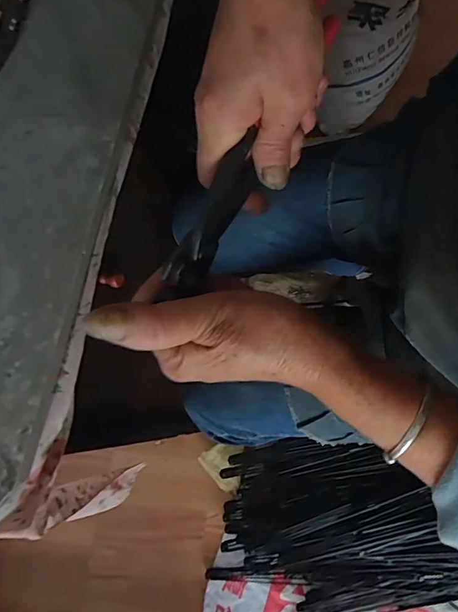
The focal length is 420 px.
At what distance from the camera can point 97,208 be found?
35.5 cm

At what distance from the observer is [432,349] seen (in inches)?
14.34

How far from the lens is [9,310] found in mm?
351

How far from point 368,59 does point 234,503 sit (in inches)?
43.11

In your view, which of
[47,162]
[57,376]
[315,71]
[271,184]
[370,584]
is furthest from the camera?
[370,584]

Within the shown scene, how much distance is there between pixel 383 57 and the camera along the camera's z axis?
96.8cm

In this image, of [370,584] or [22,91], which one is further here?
[370,584]

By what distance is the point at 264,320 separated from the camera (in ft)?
0.739

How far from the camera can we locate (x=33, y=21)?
415 millimetres

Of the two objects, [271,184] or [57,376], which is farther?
[57,376]

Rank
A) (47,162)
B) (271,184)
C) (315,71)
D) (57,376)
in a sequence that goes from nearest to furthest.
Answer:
(315,71), (271,184), (57,376), (47,162)

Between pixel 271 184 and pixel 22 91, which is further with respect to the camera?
pixel 22 91

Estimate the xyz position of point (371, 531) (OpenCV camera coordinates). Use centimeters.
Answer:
(29.9, 44.3, 82.3)

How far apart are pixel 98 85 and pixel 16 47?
89mm

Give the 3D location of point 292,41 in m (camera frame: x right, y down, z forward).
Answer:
(0.034, -0.130, 0.195)

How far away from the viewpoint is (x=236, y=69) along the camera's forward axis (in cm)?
20.3

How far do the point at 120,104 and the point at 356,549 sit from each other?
878mm

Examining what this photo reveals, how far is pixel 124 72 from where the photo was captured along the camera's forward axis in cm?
38.4

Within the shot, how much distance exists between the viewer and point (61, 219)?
14.08 inches

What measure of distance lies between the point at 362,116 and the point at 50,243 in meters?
1.036

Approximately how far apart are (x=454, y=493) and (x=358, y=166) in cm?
35.1

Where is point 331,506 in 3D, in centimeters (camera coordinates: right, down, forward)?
(22.9, 40.8, 87.0)

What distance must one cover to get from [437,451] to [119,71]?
386 millimetres
